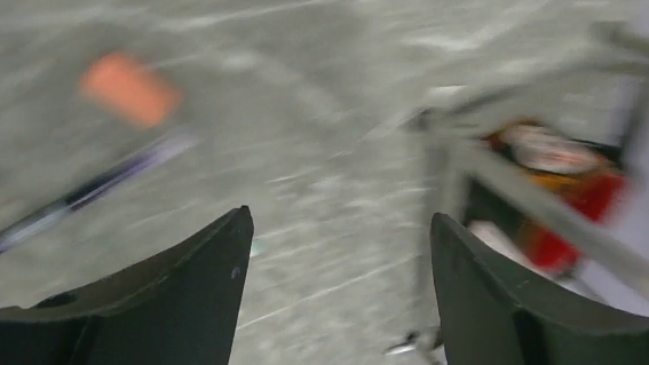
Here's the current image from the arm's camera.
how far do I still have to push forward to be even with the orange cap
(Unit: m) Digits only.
0.090
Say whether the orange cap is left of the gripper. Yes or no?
yes
